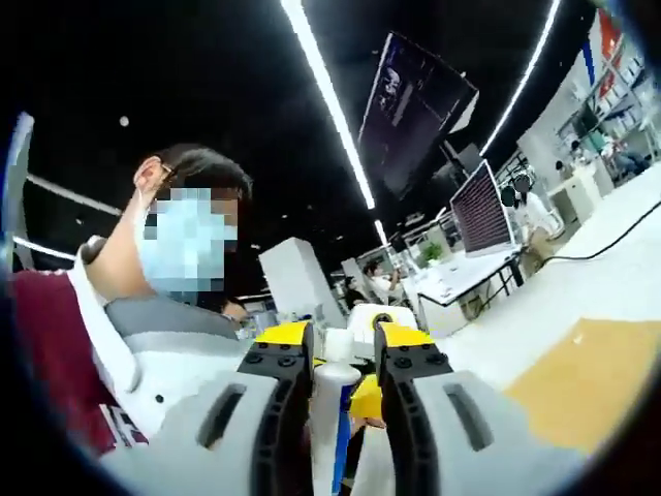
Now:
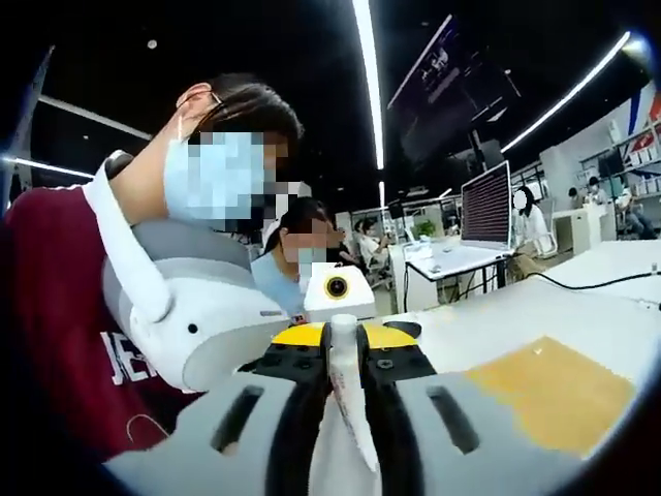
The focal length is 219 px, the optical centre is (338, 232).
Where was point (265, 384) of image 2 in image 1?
on the gripper
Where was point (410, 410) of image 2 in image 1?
moved
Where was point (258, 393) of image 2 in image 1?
on the gripper
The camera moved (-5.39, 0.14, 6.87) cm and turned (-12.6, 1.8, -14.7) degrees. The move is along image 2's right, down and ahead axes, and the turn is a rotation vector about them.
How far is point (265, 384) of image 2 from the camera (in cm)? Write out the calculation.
Match in image 1: it moves with the camera, so can't triangulate
Estimated depth ≈ 5.4 cm
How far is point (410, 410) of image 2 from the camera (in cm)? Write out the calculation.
Match in image 1: it moved, so can't triangulate
Estimated depth ≈ 4.3 cm
